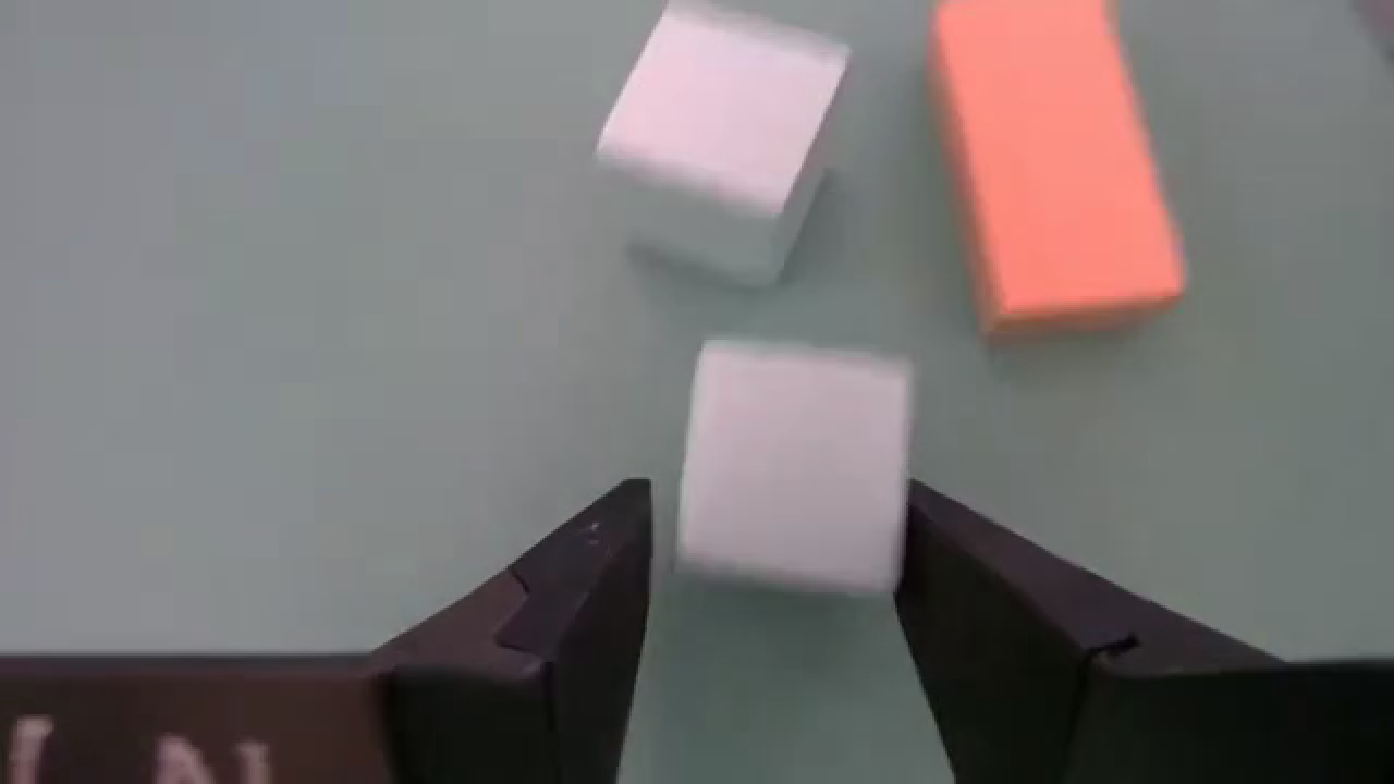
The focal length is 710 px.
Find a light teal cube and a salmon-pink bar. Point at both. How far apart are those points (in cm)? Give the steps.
Light teal cube: pixel (796, 462), depth ≈ 9.6 cm
Salmon-pink bar: pixel (1055, 151), depth ≈ 11.9 cm
Offset across the image ≈ 6.9 cm
Depth offset = 11.9 - 9.6 = 2.3 cm
Straight-line distance = √(offset across the image² + depth offset²) = √(6.9² + 2.3²) = 7.3 cm
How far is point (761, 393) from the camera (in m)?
0.098
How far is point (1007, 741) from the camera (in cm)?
7.2
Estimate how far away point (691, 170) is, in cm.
10.8
